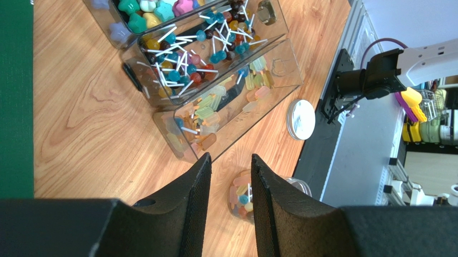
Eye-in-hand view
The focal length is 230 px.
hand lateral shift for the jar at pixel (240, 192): Right by 1.3 cm.
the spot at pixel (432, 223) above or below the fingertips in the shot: Below.
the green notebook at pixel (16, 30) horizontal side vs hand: Left.
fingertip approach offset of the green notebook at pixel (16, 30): 11.8 cm.
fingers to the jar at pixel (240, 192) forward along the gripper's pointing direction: 7.5 cm.
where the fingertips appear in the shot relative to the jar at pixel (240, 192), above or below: Above.
